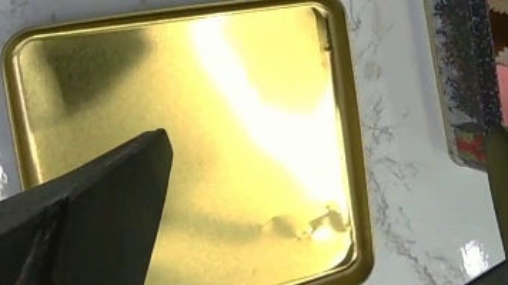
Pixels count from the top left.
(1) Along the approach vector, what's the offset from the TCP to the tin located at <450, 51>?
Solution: Roughly 14.8 centimeters.
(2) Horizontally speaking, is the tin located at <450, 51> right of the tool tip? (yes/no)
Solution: yes
